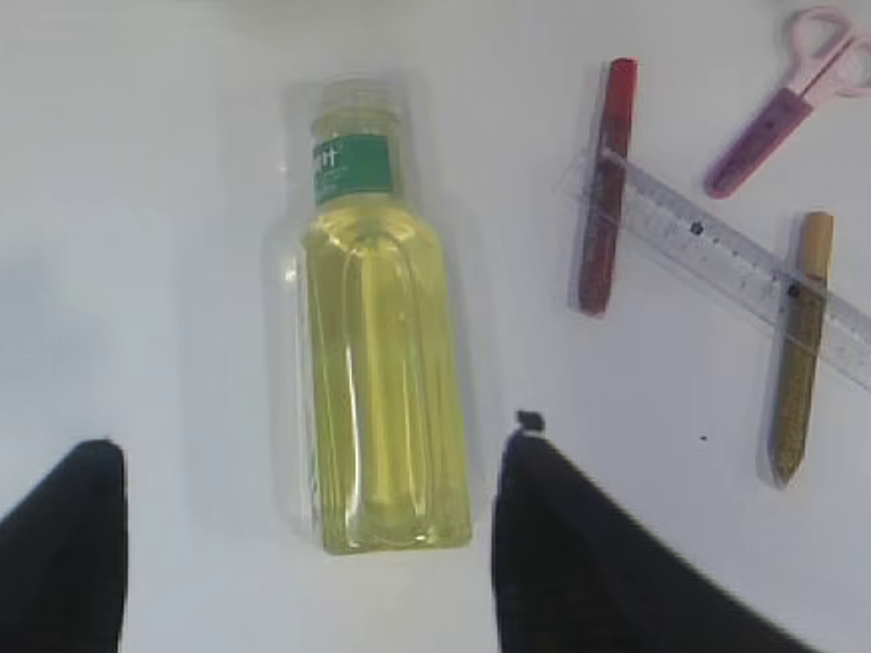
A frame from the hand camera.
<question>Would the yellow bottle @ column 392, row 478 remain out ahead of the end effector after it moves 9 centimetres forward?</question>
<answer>Yep.</answer>
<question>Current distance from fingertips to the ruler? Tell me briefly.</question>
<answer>That's about 40.1 centimetres.</answer>
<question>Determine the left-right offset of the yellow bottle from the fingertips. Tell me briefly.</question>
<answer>Approximately 3.4 centimetres to the right.</answer>
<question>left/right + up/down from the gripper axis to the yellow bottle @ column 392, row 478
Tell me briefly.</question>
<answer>You'd move 3.4 centimetres to the right and 14.4 centimetres down.</answer>
